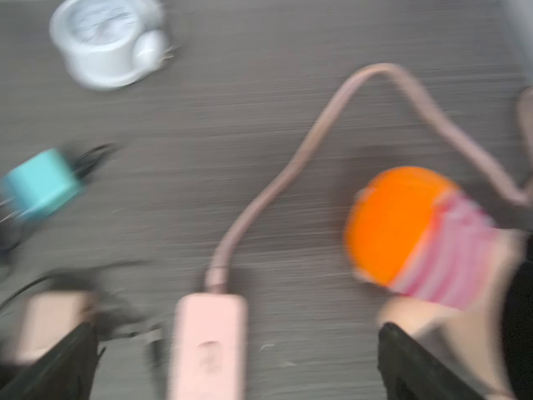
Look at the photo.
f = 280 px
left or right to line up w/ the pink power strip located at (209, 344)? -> Left.
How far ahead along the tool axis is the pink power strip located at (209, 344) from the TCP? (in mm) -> 59mm.
